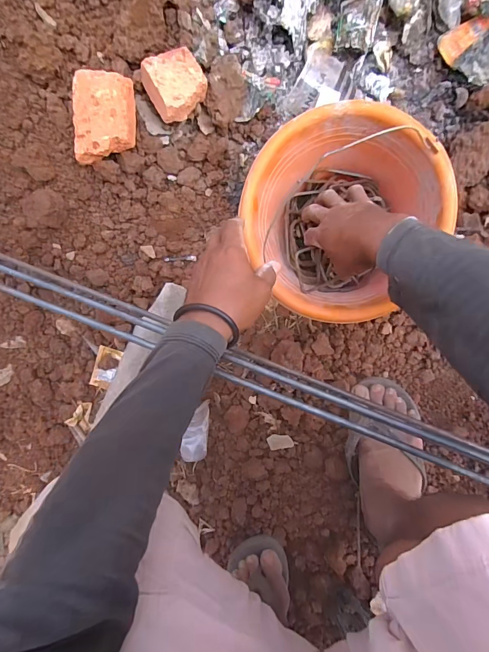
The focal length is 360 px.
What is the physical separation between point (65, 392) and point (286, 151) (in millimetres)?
550

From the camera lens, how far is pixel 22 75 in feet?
1.79

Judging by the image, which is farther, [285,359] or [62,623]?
[285,359]

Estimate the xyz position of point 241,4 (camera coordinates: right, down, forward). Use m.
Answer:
(-0.004, -0.496, 0.554)

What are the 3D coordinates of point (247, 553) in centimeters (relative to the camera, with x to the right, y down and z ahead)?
(0.5, 37.8, 59.7)

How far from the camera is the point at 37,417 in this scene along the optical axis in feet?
2.19

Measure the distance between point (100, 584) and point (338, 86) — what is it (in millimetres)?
637

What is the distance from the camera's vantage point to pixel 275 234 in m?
0.53

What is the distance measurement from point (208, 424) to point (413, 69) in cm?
65.8

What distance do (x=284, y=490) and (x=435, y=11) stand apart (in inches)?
30.59

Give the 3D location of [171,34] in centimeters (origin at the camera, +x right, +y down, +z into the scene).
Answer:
(-11.3, -45.0, 55.6)

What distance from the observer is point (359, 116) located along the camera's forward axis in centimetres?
41.6

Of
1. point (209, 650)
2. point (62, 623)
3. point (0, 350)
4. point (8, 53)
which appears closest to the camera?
point (62, 623)

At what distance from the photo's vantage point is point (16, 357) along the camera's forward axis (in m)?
0.64

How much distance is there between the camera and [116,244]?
0.62 m

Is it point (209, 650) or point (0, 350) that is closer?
point (209, 650)

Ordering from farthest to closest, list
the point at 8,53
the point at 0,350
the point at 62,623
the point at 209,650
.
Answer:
the point at 0,350, the point at 8,53, the point at 209,650, the point at 62,623

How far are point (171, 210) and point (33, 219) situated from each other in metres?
0.21

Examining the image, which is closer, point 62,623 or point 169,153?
point 62,623

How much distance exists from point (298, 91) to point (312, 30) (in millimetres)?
80

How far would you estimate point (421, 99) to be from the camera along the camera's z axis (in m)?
0.57

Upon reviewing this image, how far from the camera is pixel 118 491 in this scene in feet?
0.79

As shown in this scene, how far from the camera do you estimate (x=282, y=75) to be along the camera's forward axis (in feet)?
1.90
